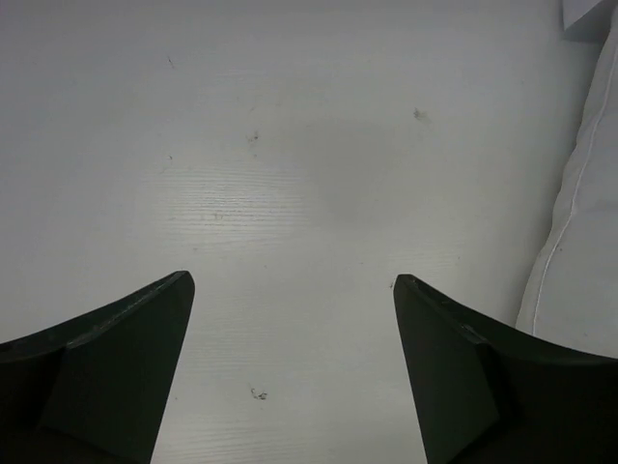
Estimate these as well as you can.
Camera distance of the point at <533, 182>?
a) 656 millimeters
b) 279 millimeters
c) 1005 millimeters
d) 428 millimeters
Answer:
d) 428 millimeters
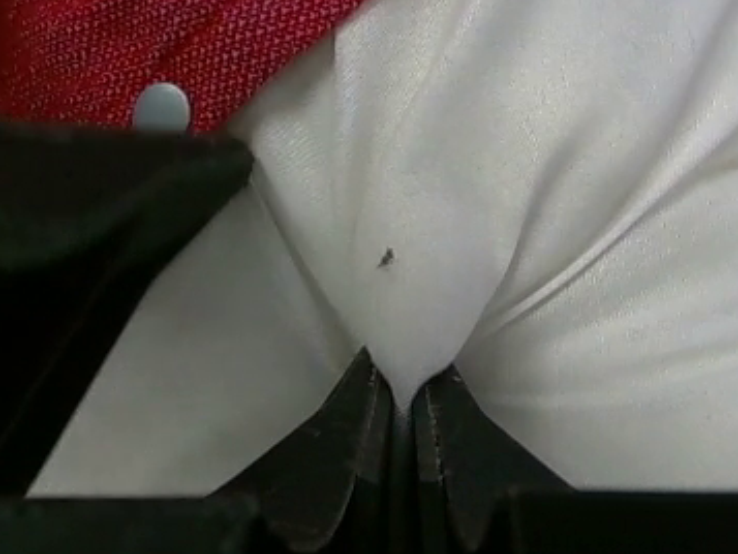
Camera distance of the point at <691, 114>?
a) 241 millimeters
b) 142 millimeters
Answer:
b) 142 millimeters
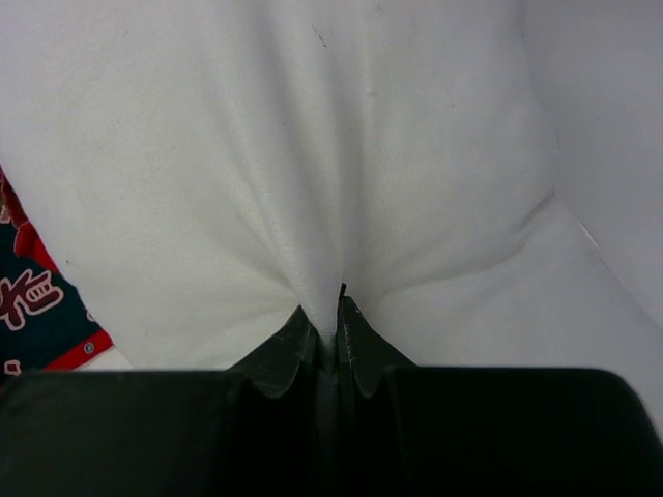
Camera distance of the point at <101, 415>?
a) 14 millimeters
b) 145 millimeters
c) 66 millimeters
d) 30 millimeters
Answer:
d) 30 millimeters
